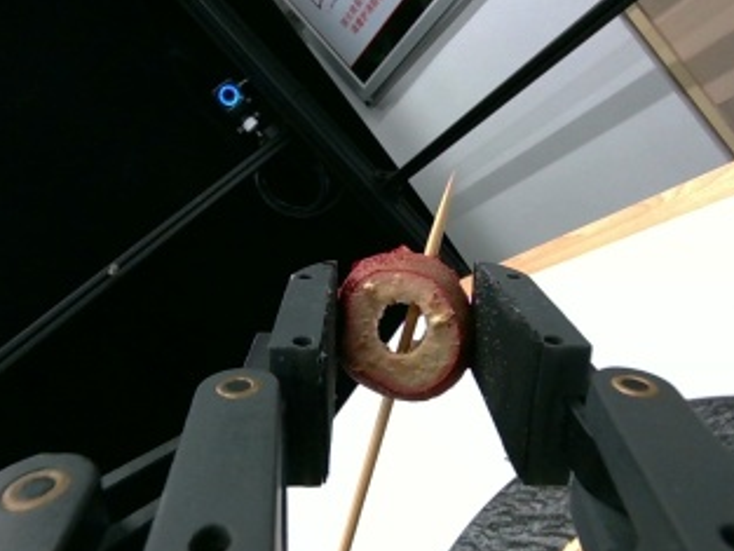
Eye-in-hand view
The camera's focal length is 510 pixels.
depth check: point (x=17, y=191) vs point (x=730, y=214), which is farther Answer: Point (x=17, y=191).
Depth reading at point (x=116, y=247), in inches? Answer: Roughly 45.8 in.
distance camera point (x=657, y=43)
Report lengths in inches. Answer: Roughly 46.5 in.
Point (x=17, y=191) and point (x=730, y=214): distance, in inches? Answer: Roughly 49.0 in.
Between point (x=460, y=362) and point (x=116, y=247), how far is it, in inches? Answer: Roughly 48.1 in.
